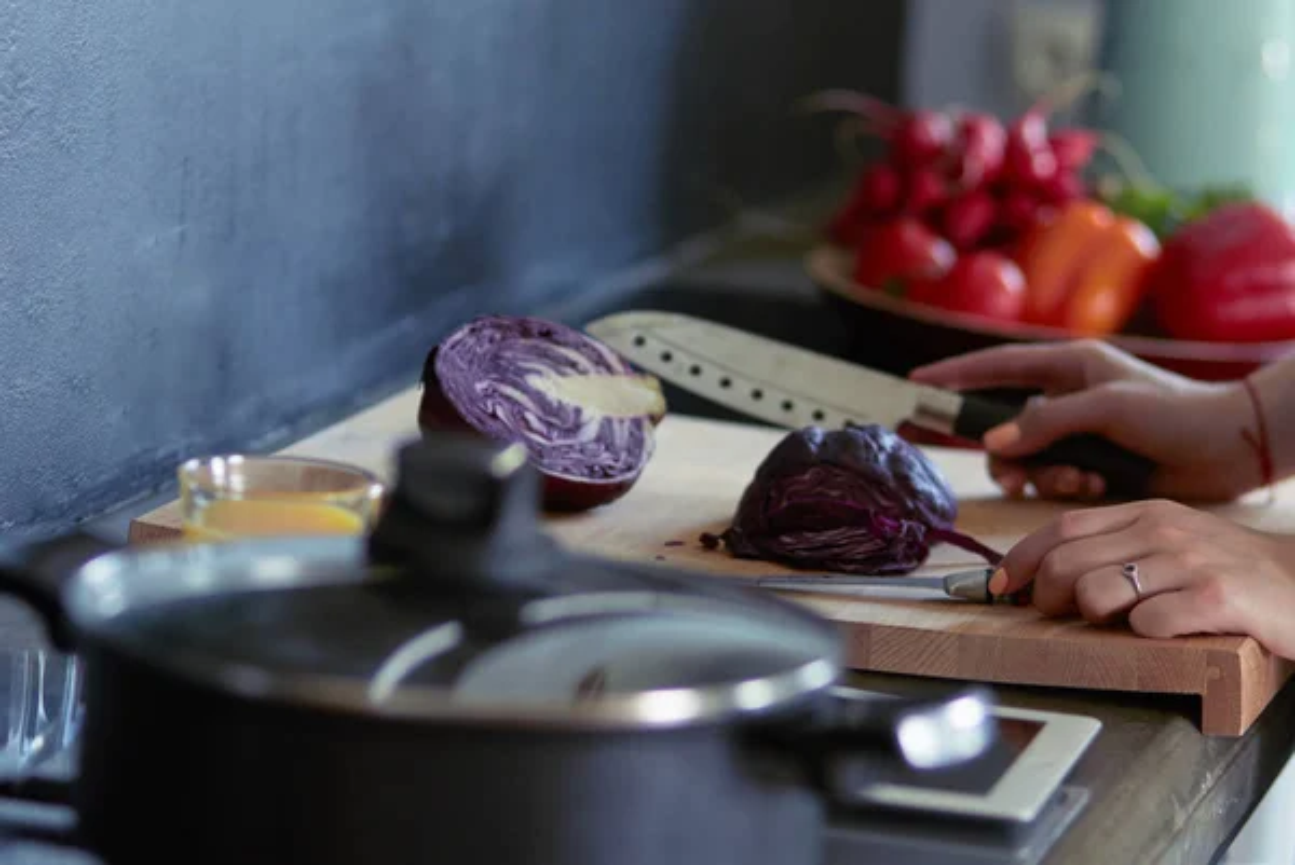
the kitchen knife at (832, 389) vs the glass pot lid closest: The glass pot lid
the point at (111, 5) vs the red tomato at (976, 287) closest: The point at (111, 5)
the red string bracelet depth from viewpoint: 1.60 m
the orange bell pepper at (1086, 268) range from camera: 1.96 m
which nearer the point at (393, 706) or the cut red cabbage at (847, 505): The point at (393, 706)
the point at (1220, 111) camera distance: 2.30 m
